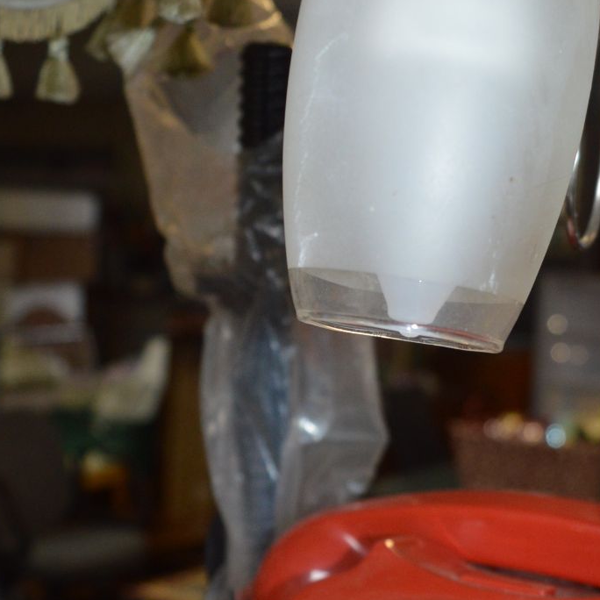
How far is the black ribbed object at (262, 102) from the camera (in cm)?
88.9
